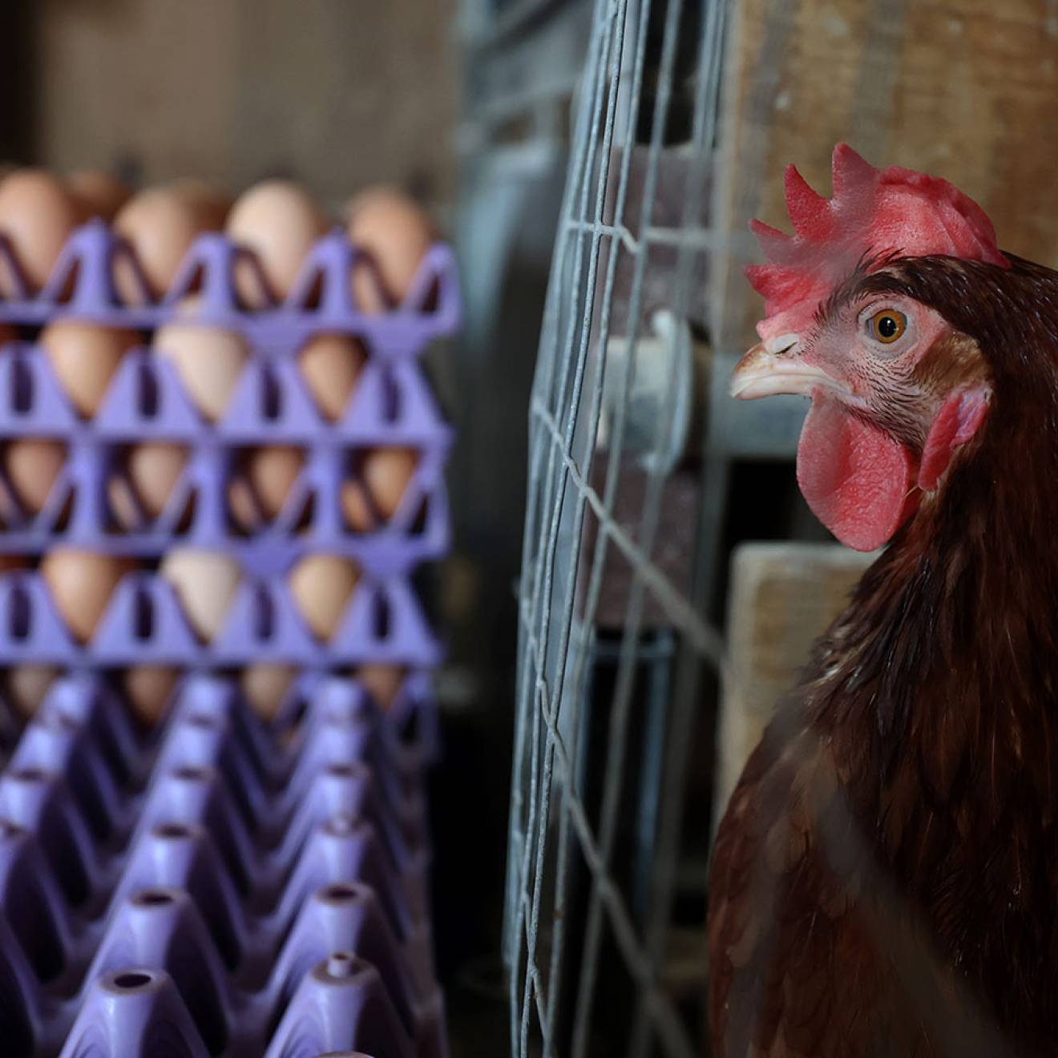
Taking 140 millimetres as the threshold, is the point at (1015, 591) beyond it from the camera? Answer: Yes.
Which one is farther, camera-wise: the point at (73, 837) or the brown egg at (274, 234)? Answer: The brown egg at (274, 234).
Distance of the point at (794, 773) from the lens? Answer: About 33.8 centimetres.
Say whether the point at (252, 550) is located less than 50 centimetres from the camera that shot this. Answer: No.
